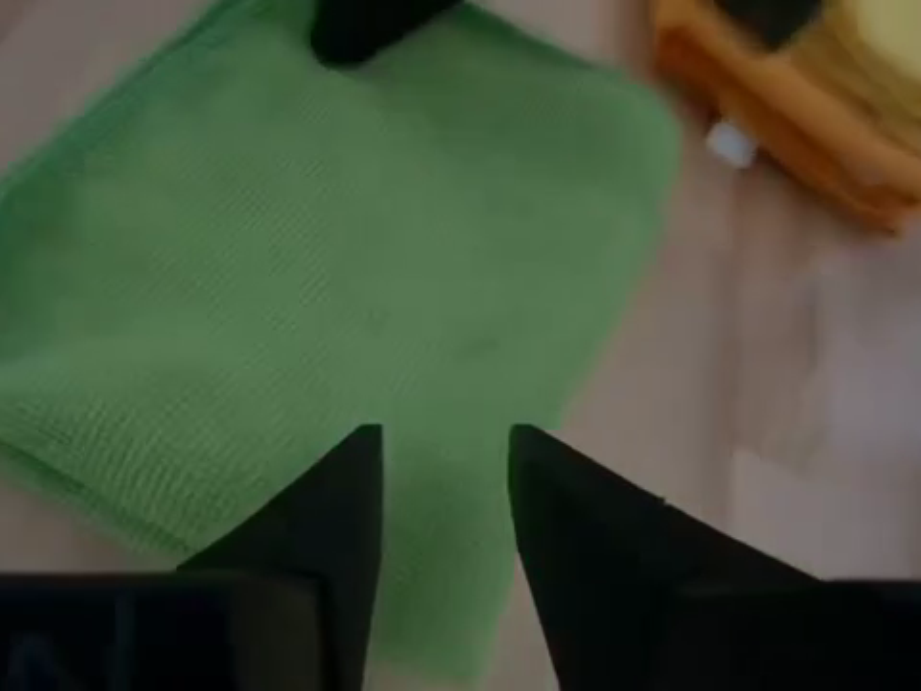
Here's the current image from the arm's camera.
Prompt: Would turning the camera left reduce the error in centring the small white tag located at (730, 144)?
Response: no

Prompt: From the camera's view, to sweep the small white tag located at (730, 144) away from the gripper, do you sweep to the right?
Response: yes

